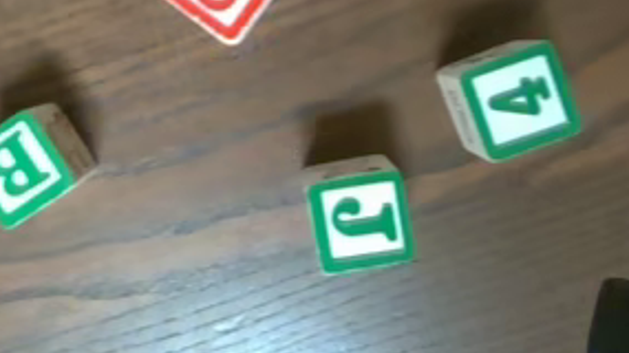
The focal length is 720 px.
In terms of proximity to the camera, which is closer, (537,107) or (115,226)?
(537,107)

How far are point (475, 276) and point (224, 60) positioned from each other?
118 millimetres

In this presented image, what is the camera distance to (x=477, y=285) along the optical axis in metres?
0.27

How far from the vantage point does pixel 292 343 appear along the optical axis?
0.893 feet

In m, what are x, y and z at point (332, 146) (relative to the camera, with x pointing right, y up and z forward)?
(0.005, 0.011, 0.260)

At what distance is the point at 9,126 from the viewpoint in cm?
22.2

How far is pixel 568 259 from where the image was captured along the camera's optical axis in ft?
0.89

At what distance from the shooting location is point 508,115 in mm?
231

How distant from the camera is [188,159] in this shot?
258mm

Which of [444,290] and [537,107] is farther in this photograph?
[444,290]

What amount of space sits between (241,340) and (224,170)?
0.06 metres

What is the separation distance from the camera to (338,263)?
23.7 centimetres

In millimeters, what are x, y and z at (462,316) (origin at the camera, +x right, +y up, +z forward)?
(51, -49, 274)

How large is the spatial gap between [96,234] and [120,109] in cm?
4.8

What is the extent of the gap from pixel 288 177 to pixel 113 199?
6.5 centimetres

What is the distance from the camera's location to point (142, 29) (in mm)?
249

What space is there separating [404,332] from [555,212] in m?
0.07

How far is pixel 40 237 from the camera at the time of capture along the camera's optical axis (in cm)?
26.0

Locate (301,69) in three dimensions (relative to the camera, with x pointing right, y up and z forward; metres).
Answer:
(-0.005, 0.038, 0.255)
